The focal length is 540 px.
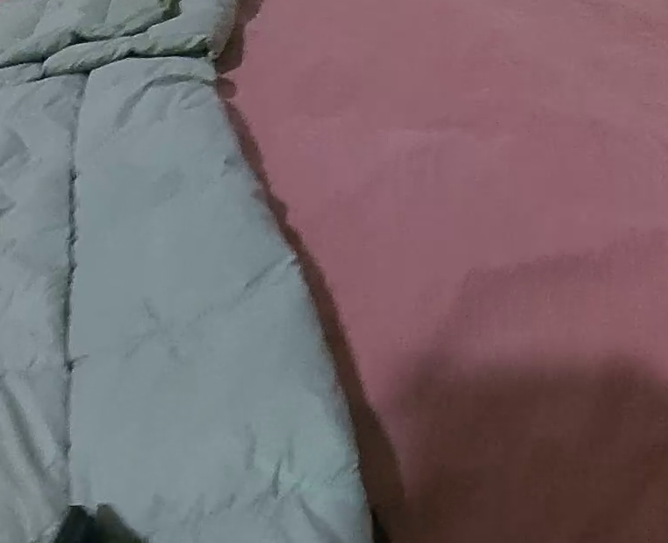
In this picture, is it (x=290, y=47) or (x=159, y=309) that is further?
(x=290, y=47)

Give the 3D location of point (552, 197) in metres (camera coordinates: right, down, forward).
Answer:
(0.096, -0.036, 0.224)

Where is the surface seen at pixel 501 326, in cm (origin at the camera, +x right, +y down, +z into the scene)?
(5.6, 1.6, 17.3)

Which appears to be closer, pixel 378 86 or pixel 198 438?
pixel 198 438

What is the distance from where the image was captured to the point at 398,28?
33.8 centimetres

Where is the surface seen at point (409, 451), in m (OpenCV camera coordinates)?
(0.022, 0.048, 0.143)

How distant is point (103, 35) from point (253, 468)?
0.895ft

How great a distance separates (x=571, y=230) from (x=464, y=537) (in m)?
0.135

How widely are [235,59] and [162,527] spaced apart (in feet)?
0.889

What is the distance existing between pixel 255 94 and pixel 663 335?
0.217 meters

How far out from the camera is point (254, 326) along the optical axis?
5.43 inches

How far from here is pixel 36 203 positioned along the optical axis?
0.186m

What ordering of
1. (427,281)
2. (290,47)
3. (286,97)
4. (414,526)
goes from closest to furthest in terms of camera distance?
(414,526), (427,281), (286,97), (290,47)

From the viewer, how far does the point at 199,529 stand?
100 mm

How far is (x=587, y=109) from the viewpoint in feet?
0.932

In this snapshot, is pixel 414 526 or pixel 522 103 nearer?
pixel 414 526

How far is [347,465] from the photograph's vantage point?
10.9 cm

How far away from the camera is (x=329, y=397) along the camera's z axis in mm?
122

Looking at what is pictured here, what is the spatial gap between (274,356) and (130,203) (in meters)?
0.086

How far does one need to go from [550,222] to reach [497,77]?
0.126 meters

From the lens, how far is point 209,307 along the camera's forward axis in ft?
0.472

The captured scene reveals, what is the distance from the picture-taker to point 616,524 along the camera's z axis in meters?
0.130

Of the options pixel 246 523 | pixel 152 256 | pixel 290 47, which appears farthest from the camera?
pixel 290 47
